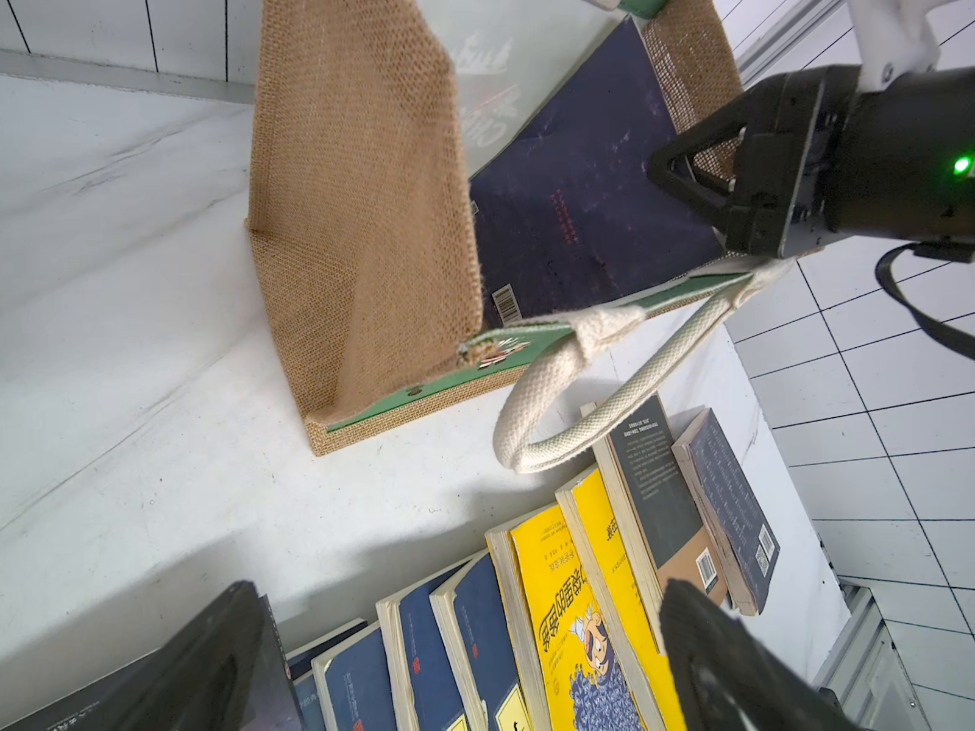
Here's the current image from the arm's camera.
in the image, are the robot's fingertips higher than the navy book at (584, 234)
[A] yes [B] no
B

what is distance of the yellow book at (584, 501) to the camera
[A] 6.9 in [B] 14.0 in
B

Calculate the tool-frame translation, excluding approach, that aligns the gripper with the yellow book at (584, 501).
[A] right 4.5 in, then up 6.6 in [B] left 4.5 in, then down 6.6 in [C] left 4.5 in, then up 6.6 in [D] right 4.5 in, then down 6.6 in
D

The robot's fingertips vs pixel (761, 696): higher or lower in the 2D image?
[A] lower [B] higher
B

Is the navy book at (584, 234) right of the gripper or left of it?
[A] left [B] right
B

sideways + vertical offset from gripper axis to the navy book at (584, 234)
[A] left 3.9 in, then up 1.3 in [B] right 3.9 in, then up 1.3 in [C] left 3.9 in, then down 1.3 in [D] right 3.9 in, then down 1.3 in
B

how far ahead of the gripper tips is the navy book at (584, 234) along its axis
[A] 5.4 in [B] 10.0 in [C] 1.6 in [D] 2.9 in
B

